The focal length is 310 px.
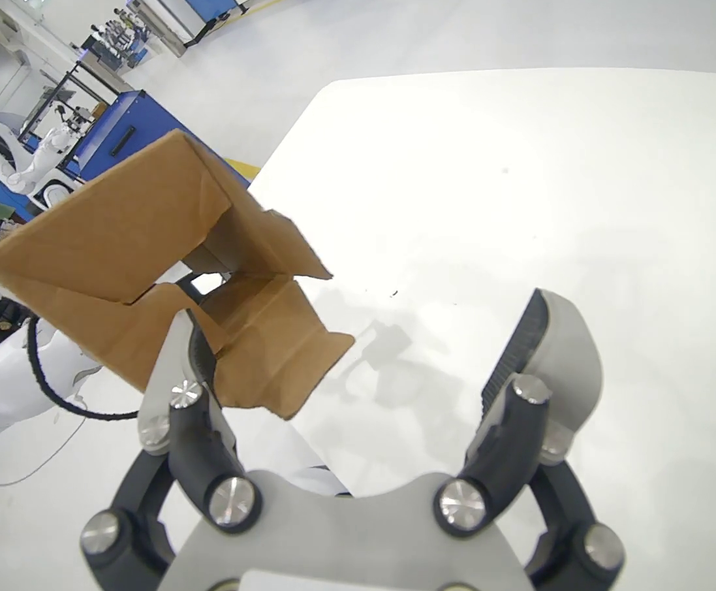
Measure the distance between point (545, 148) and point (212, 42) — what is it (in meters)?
6.442

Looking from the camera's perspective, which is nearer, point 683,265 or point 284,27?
point 683,265

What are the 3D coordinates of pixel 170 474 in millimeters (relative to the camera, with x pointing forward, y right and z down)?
(79, -50, 48)

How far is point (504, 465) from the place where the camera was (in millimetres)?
63

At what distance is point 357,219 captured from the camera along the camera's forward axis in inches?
19.18

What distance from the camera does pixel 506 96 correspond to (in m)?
0.451

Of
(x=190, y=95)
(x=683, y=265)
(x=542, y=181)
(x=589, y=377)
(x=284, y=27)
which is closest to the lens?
(x=589, y=377)

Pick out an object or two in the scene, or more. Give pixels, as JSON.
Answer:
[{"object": "carton", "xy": [111, 248]}]

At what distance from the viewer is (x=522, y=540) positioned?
24.9cm

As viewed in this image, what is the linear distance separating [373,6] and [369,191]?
296.1 cm

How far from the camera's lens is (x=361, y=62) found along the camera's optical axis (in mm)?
2149

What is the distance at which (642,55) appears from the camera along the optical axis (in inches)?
45.64

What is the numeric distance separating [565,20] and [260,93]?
7.954 ft

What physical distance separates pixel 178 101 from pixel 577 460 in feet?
17.919

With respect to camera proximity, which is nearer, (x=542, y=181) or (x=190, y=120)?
(x=542, y=181)

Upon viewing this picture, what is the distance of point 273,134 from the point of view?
2334 millimetres

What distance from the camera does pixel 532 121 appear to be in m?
0.413

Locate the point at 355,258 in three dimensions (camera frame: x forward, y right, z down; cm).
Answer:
(45.4, 0.2, -5.2)
